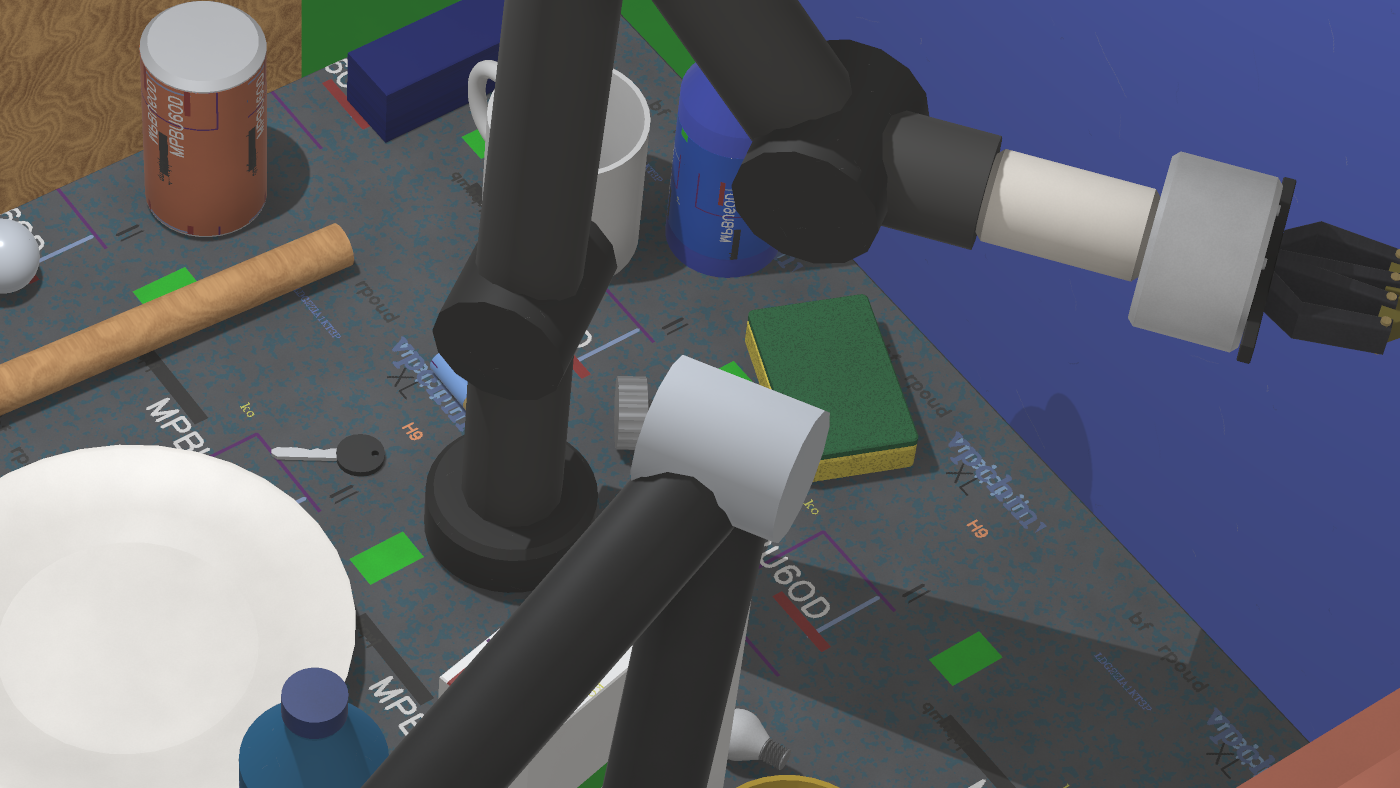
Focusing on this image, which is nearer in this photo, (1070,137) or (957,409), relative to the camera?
(957,409)

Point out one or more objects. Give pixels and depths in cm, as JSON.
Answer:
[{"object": "bulb", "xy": [754, 741], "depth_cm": 201.2}, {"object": "sponge", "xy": [837, 380], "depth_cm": 215.6}]

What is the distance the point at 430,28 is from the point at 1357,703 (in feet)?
2.148

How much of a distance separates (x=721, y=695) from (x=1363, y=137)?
0.610 metres

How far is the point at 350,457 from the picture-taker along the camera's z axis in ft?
6.971

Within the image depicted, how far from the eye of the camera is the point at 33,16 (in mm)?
2596

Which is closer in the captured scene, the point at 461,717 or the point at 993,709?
the point at 461,717

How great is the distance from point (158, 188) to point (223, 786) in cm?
38.0

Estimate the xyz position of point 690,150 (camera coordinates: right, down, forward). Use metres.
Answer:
(-0.005, -0.129, 2.166)

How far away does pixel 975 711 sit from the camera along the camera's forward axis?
2.059 meters

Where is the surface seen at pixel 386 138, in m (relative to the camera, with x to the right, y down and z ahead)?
(-0.173, -0.141, 2.267)

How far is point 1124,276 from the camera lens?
1.765 meters

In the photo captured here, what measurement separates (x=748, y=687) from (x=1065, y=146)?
1.494 feet

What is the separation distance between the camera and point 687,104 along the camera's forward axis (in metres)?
2.151

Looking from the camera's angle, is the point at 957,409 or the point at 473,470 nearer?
the point at 473,470

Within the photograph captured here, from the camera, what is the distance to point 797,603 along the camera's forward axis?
209.3 centimetres

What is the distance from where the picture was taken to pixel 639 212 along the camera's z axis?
7.258 ft

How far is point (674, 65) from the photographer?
3.347 metres
